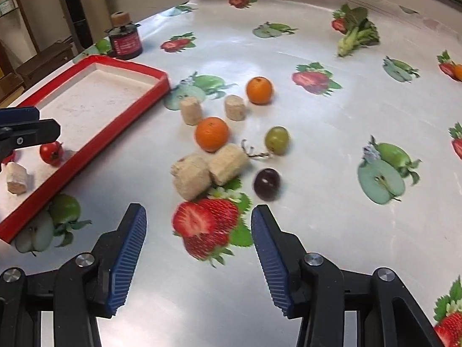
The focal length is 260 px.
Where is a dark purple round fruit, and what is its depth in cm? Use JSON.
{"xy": [268, 181], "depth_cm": 21.6}
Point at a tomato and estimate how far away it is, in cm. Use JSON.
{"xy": [50, 152], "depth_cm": 27.5}
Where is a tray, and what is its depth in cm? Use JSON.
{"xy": [100, 95], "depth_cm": 38.3}
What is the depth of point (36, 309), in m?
0.061
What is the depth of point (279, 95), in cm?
32.9
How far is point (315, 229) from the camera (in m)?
0.199
